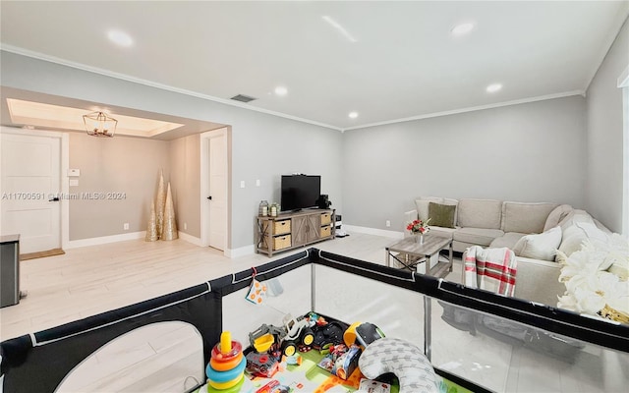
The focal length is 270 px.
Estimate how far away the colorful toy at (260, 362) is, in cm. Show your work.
Opposite edges: (246, 364), (279, 364)
Real span ≈ 13.1 cm
Apparent span = 279 − 246 = 33 px
Depth = focal length × real span / apparent span = 270 × 13.1 / 33 = 107.2 cm
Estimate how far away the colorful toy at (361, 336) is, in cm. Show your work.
Opposite edges: (343, 335), (385, 335)
Real span ≈ 18.6 cm
Apparent span = 385 − 343 = 42 px
Depth = focal length × real span / apparent span = 270 × 18.6 / 42 = 119.6 cm
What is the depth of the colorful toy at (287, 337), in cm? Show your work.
Opposite edges: (248, 340), (313, 332)
Real span ≈ 29.5 cm
Apparent span = √((313 − 248)² + (340 − 332)²) = 65 px
Depth = focal length × real span / apparent span = 270 × 29.5 / 65 = 122.5 cm
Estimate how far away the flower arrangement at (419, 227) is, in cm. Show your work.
Opposite edges: (405, 227), (429, 227)
Real span ≈ 32.1 cm
Apparent span = 429 − 405 = 24 px
Depth = focal length × real span / apparent span = 270 × 32.1 / 24 = 361.1 cm
